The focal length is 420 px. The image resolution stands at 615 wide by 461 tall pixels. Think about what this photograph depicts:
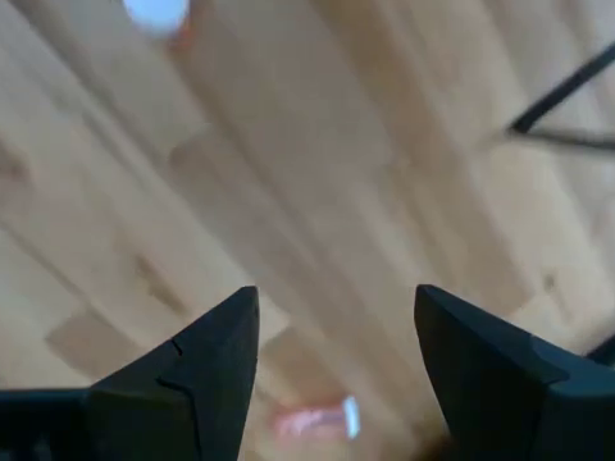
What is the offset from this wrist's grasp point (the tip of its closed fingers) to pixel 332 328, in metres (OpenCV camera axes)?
(0.009, 0.055, 0.205)

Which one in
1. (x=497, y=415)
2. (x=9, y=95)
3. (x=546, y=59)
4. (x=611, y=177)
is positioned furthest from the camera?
(x=611, y=177)

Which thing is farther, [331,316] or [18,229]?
[331,316]

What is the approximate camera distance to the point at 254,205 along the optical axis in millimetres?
272

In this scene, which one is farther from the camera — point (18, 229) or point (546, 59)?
point (546, 59)

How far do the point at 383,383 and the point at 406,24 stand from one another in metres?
0.267

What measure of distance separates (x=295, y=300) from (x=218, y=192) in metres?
0.096

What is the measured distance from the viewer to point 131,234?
10.29 inches

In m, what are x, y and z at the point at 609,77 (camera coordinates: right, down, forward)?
(0.216, -0.110, 0.297)

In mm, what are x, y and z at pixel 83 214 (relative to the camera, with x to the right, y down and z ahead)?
(-137, -10, 252)

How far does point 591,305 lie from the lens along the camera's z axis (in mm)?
363

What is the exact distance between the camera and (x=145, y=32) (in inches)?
9.00

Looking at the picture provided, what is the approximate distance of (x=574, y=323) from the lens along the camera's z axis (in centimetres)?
36.5

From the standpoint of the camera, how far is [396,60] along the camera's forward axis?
0.859 feet

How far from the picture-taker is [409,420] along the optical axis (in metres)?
0.360

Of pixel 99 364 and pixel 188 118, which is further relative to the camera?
pixel 99 364

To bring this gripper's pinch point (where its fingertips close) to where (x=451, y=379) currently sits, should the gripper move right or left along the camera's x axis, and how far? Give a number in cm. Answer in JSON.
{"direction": "right", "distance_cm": 2.0}

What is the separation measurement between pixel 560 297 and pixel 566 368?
34.0 centimetres

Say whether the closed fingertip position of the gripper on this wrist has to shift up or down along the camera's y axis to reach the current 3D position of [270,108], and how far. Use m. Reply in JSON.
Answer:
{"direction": "up", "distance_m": 0.094}

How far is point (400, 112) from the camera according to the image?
0.273 meters

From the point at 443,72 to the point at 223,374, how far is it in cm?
25.8

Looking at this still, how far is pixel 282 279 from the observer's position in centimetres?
29.3

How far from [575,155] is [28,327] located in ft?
1.323

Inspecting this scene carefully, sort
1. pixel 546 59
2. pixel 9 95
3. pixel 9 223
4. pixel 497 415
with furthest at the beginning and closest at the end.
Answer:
pixel 546 59 > pixel 9 223 > pixel 9 95 > pixel 497 415

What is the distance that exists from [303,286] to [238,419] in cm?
21.5

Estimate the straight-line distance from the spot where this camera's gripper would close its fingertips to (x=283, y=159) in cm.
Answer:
17.2

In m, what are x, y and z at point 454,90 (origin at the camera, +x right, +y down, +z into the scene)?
(0.097, -0.093, 0.276)
